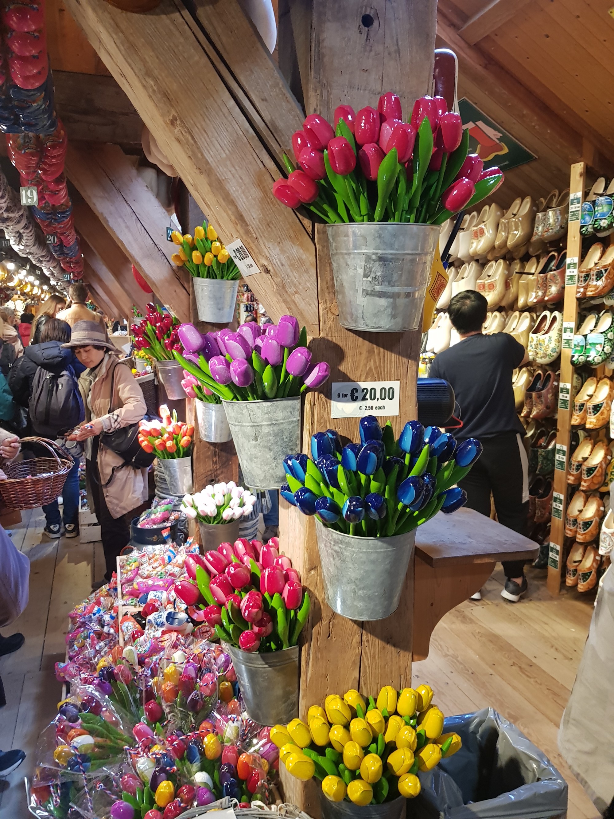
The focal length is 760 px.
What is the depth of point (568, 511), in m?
4.35
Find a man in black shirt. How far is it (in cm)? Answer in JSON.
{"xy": [488, 420], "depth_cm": 425.3}
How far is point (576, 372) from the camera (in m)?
4.33
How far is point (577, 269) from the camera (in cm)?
417.7
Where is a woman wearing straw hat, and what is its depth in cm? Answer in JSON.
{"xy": [99, 419], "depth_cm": 421.5}
